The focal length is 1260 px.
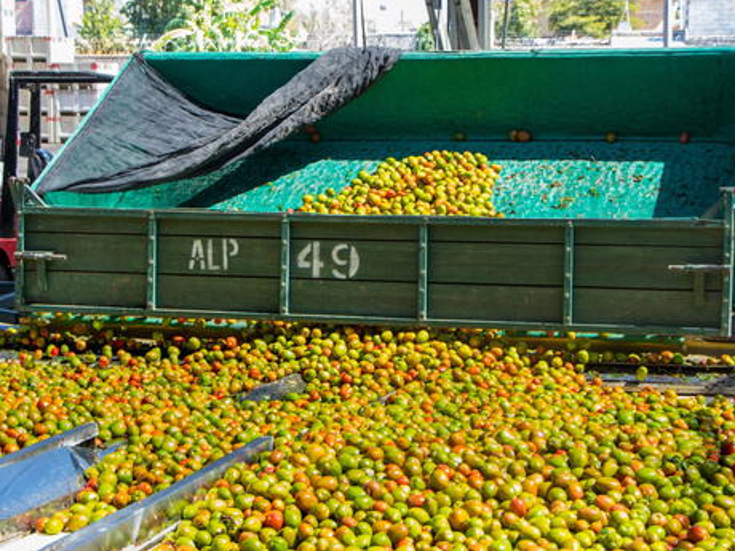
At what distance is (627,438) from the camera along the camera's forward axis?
5773 mm

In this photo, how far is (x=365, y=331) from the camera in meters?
7.28

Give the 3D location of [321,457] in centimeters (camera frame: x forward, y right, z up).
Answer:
(548, -20, -79)

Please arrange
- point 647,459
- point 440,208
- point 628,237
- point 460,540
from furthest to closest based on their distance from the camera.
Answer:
point 440,208
point 628,237
point 647,459
point 460,540

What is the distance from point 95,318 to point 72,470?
2.30m

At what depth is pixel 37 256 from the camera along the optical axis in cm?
736

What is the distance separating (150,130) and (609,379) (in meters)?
4.03

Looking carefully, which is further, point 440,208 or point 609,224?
point 440,208

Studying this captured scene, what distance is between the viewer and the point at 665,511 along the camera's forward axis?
5098mm

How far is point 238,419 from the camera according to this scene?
6.26 metres

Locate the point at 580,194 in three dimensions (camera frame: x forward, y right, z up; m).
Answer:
(9.03, 1.52, 0.58)

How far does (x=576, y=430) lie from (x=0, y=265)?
733cm

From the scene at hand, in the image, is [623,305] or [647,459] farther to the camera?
[623,305]

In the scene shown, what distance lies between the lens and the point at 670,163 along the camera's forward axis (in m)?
9.12

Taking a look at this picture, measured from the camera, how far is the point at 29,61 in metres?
32.6

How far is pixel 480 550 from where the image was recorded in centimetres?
450

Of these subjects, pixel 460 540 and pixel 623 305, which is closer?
pixel 460 540

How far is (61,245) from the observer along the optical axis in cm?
740

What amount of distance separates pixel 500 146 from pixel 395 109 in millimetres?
853

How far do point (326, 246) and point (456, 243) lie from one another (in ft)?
2.43

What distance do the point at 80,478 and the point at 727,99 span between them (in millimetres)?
5616

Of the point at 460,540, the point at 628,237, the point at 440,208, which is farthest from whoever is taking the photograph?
the point at 440,208

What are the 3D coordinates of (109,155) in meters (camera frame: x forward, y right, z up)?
(8.82, -1.82, 0.85)
